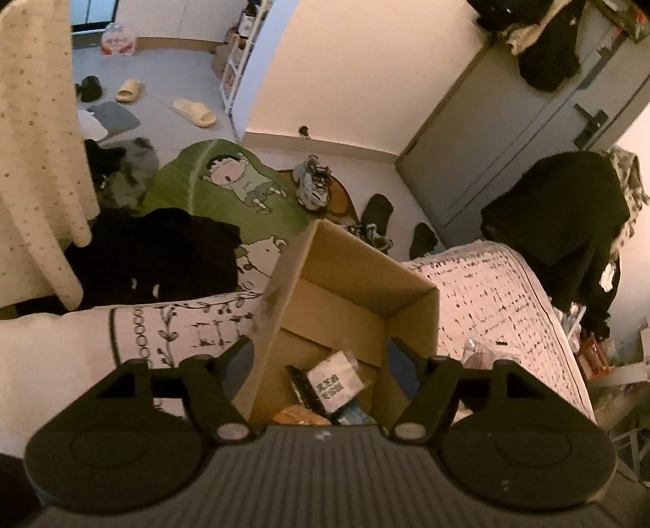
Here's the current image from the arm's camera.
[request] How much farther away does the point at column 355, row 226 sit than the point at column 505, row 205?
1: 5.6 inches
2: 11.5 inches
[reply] 2
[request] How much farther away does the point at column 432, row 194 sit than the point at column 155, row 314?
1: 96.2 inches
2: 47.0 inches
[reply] 2
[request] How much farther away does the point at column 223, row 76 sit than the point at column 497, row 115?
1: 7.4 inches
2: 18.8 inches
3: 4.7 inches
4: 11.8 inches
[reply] 1
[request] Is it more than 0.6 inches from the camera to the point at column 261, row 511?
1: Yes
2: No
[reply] 1
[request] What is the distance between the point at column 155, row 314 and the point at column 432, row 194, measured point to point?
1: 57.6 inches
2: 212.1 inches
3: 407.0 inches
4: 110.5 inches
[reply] 1
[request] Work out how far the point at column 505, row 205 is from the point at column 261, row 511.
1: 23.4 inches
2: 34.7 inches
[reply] 2
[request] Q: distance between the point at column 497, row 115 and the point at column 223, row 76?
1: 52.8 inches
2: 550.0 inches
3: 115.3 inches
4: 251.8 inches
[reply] 1
